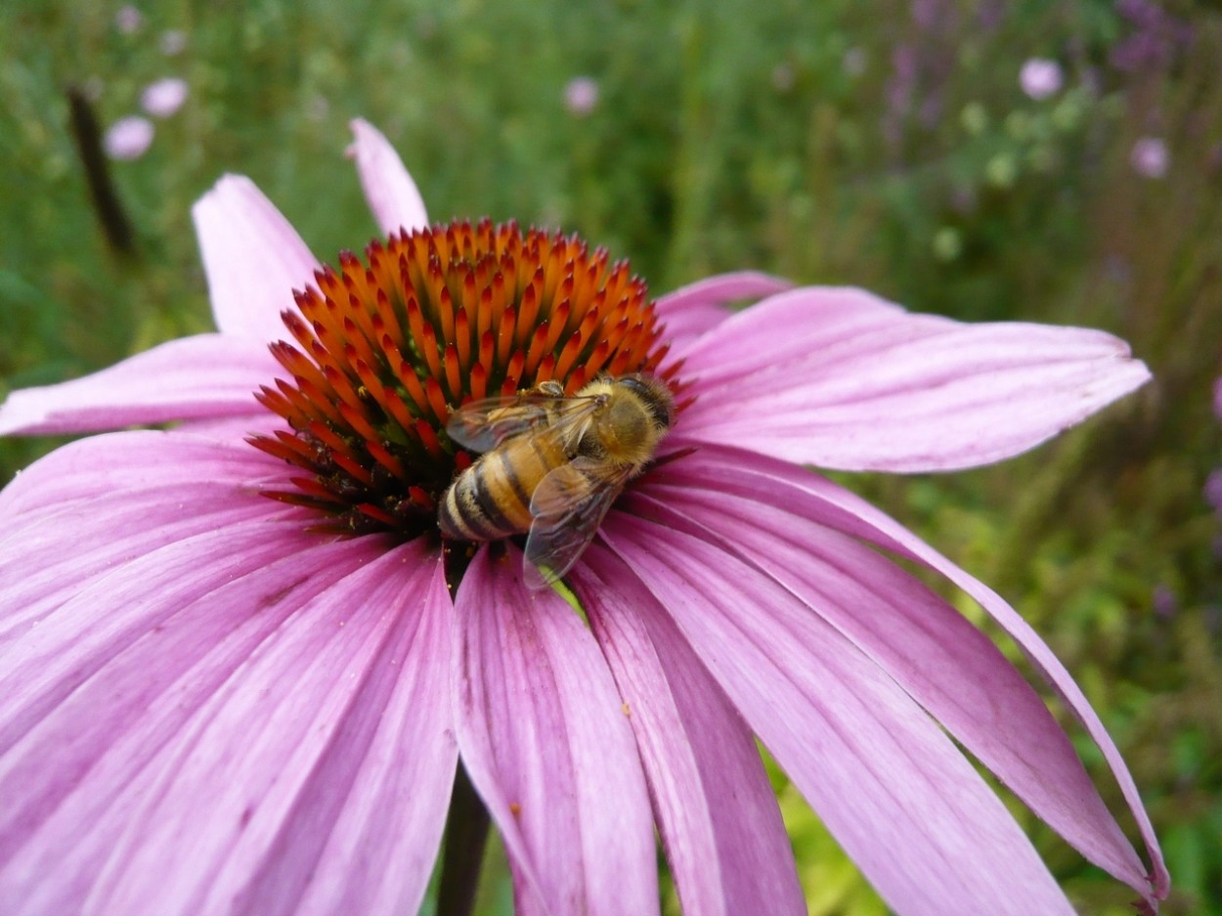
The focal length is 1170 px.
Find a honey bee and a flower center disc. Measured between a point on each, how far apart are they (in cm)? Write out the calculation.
Honey bee: at (552, 464), depth ≈ 6.0 cm
Flower center disc: at (436, 359), depth ≈ 6.2 cm
Difference across the image ≈ 0.8 cm
Depth difference = 6.2 − 6.0 = 0.2 cm
Total distance = √(difference across the image² + depth difference²) = √(0.8² + 0.2²) = 0.8 cm
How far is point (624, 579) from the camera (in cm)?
5.7
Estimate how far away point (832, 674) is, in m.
0.051
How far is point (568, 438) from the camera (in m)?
0.061
